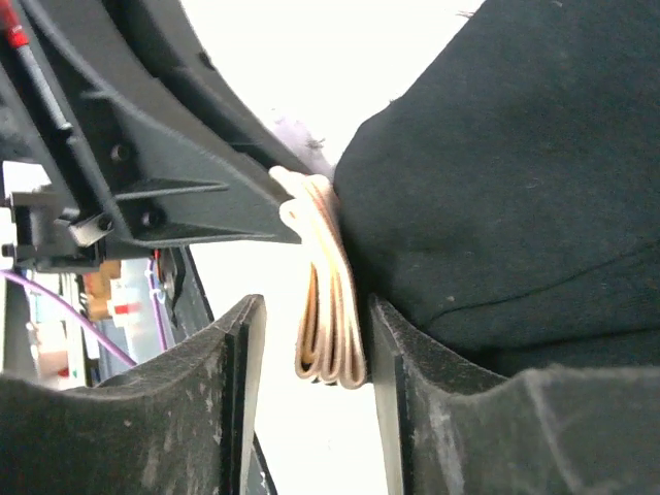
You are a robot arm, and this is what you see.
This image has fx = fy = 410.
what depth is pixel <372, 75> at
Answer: 151 millimetres.
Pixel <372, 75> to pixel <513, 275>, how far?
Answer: 90 millimetres.
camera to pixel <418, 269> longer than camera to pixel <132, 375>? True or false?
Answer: True.
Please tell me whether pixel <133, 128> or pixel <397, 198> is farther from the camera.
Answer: Pixel <133, 128>.
